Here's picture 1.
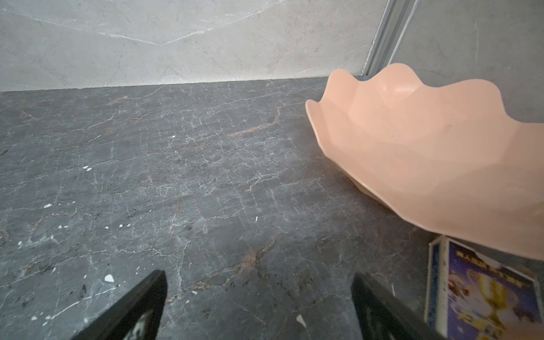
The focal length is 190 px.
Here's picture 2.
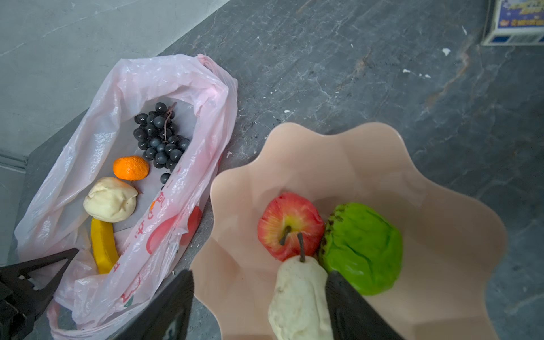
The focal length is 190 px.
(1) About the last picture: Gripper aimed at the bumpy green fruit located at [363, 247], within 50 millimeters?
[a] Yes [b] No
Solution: b
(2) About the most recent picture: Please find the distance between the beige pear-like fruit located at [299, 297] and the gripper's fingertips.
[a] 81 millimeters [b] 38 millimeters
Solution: a
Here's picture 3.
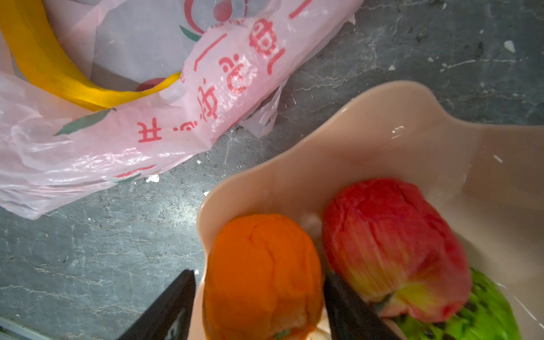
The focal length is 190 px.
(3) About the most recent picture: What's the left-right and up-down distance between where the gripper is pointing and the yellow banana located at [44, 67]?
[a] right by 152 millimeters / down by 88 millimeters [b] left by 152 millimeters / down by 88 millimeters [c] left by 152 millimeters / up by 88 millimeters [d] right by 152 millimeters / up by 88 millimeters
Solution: c
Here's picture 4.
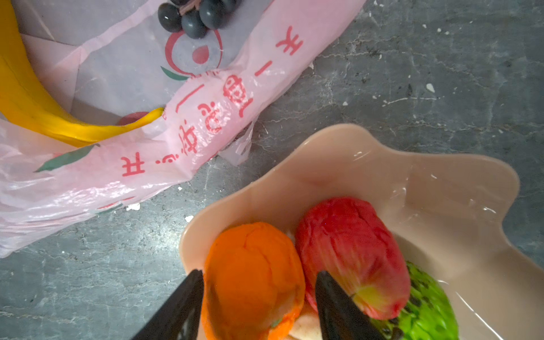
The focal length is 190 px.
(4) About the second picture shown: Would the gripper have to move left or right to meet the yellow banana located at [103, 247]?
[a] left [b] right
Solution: a
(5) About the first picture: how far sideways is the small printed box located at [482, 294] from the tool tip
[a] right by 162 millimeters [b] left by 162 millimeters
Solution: a
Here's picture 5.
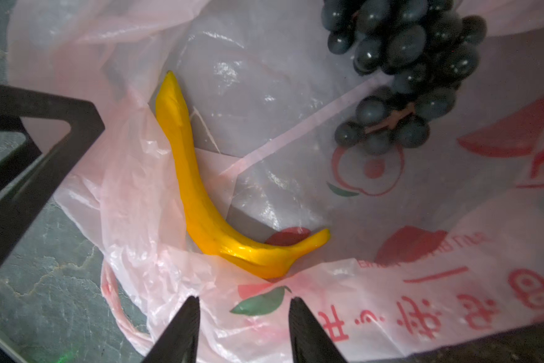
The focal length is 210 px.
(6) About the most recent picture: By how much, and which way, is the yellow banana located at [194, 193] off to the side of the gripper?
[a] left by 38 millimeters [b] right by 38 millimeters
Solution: a
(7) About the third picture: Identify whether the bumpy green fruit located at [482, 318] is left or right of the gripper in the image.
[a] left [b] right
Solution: b
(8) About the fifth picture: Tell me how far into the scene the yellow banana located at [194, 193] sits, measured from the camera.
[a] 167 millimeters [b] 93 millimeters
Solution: a
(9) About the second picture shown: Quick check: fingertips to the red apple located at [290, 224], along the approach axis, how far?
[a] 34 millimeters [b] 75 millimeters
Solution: b
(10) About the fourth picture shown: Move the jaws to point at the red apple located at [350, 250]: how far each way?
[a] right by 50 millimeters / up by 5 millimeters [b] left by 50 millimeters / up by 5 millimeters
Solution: a
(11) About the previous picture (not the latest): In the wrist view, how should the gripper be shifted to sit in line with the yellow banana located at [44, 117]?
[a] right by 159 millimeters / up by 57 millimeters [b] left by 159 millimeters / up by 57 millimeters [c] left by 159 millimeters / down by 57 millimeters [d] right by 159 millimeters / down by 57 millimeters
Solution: b
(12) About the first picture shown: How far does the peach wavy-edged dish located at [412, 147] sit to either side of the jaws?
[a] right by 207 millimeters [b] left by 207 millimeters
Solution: a
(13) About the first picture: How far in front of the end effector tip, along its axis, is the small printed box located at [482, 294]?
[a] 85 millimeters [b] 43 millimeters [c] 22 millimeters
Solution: c
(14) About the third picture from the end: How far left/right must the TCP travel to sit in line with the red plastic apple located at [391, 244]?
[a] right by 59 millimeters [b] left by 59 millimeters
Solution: a
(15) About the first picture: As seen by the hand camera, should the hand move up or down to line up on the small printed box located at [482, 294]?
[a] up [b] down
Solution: b
